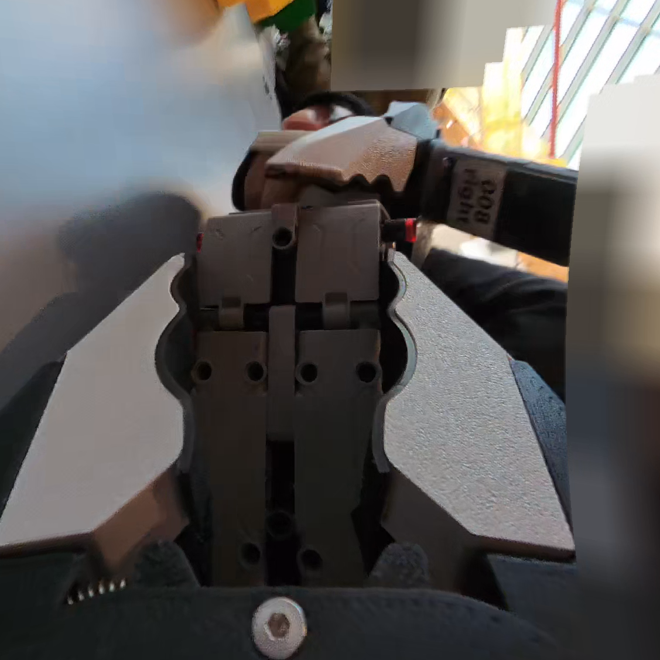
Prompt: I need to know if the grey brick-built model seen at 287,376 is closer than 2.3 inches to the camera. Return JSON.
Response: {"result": false}

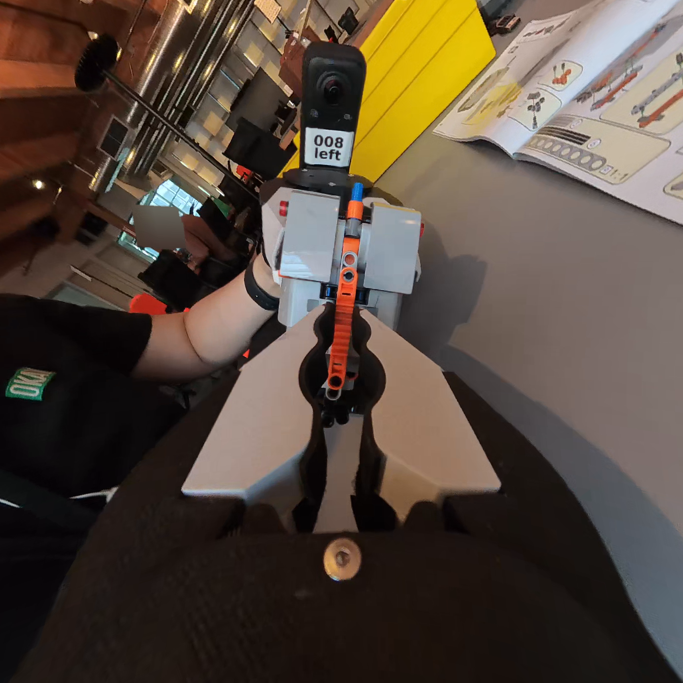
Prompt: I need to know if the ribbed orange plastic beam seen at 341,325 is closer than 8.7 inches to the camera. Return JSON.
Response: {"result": true}

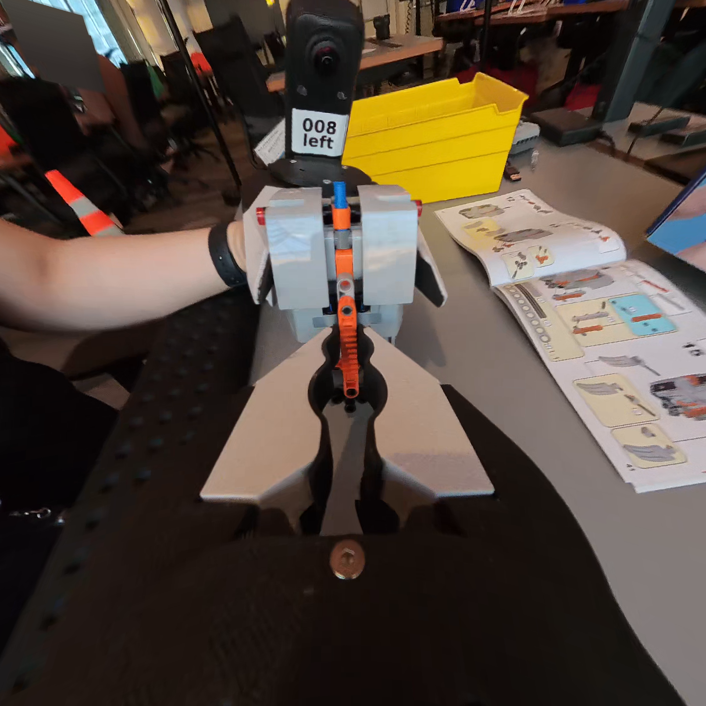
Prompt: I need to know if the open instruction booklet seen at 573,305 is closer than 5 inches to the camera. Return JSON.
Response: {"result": false}

